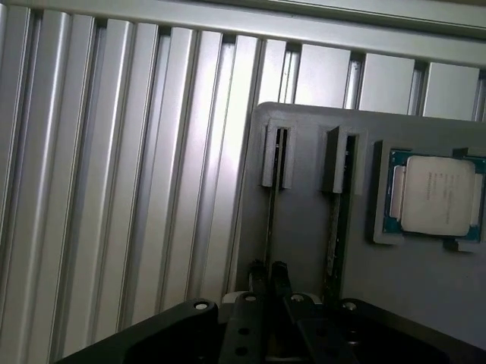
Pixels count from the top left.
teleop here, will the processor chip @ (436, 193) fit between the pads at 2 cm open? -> no
